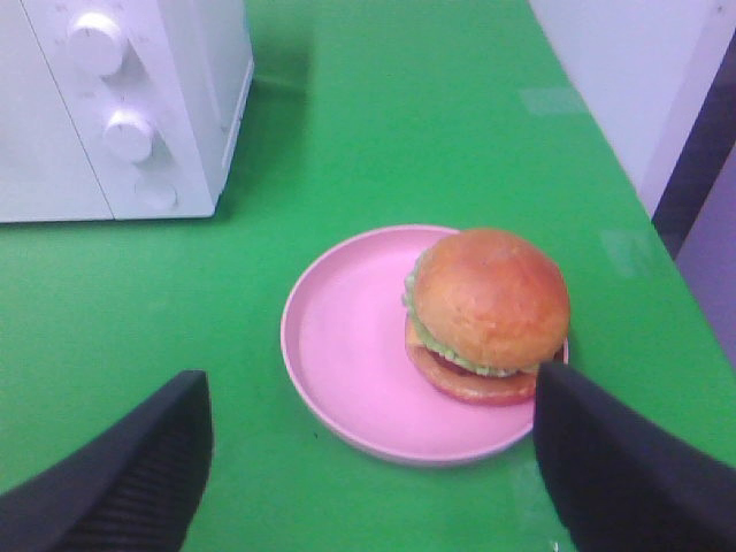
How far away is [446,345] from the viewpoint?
1.162 ft

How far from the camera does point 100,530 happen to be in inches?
3.28

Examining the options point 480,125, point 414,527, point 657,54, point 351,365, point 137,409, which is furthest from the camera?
point 480,125

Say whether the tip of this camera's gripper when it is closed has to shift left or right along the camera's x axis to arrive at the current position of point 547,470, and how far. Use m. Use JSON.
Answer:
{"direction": "right", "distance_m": 0.036}

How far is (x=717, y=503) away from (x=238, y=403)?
1.196 feet

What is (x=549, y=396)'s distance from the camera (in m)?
0.117

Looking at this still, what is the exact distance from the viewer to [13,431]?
0.387 m

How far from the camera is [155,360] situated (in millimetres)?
427

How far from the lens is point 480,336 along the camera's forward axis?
1.111 feet

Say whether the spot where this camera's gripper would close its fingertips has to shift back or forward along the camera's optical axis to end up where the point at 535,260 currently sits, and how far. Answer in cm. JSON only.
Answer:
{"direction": "forward", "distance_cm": 23.7}

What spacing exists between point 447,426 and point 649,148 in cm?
35.0

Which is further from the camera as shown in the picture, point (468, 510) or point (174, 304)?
point (174, 304)

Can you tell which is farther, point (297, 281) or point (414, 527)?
point (297, 281)

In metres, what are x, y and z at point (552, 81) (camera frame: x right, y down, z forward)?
(0.230, -0.218, 0.723)

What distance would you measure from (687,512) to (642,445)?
1.4cm

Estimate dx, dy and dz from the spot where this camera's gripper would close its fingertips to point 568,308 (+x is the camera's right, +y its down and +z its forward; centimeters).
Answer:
(12.4, 0.2, 23.6)

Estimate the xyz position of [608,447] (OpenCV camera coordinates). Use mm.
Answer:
(39, 31, 94)

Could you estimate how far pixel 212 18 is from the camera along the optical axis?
515mm

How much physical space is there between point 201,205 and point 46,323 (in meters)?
0.155

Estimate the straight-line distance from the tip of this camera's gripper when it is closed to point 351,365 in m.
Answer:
0.308

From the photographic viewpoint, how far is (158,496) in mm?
106

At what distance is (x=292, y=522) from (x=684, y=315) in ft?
1.122

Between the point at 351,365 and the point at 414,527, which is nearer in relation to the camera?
the point at 414,527

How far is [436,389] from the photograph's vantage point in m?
0.402

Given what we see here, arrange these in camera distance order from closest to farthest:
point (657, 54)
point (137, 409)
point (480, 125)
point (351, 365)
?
point (137, 409), point (351, 365), point (657, 54), point (480, 125)

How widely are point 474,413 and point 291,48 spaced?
0.566m

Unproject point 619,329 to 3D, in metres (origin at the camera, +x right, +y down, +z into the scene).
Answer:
(0.198, 0.058, 0.457)
